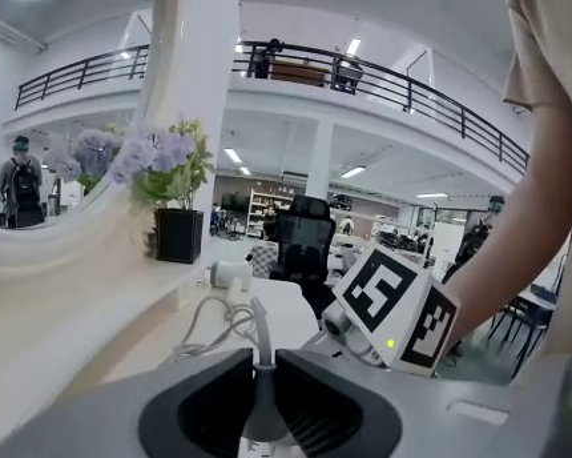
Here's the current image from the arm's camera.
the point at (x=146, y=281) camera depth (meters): 0.30
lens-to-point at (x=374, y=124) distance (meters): 2.95
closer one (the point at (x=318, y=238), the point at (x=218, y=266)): point at (x=218, y=266)
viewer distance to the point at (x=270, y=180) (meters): 4.69
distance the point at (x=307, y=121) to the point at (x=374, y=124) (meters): 1.05
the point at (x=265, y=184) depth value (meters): 4.69
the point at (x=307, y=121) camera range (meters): 2.99
